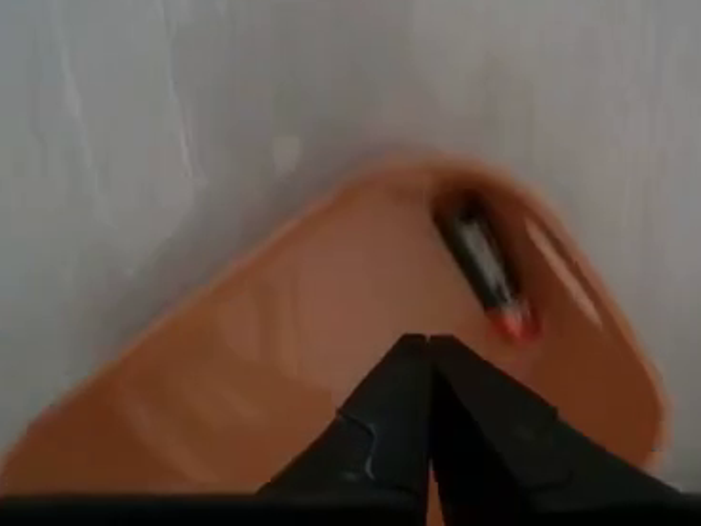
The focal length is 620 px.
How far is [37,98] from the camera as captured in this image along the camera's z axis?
7.16 inches

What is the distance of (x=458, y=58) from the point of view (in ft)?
0.568

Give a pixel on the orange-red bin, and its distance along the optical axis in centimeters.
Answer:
(229,361), 20.6 centimeters

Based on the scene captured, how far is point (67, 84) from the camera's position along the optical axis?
0.591 feet

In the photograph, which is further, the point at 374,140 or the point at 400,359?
the point at 374,140

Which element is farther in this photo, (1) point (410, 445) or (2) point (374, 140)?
(2) point (374, 140)

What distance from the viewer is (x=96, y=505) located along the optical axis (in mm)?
36

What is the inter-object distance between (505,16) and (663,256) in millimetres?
90

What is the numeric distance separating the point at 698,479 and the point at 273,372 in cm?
15.9

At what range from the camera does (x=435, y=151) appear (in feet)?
0.601

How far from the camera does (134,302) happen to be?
204 millimetres

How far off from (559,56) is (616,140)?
1.21 inches

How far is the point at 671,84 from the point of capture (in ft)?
0.569

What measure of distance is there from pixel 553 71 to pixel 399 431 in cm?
13.8

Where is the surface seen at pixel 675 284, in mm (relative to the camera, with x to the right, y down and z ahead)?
(105, 7, 196)

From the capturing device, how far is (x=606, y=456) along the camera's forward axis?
6.3 cm

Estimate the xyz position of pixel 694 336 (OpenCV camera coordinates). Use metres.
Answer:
(0.114, 0.024, 0.202)
